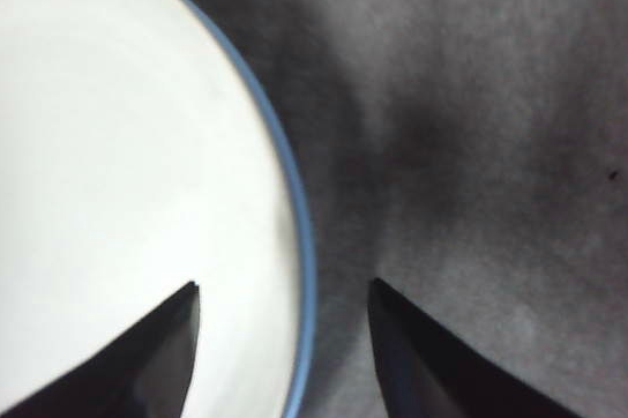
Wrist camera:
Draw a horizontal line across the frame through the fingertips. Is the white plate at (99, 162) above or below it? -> above
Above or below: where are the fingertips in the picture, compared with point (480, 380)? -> above
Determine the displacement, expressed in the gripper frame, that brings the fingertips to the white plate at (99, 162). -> 2.5 inches left, 0.4 inches up, 2.5 inches forward
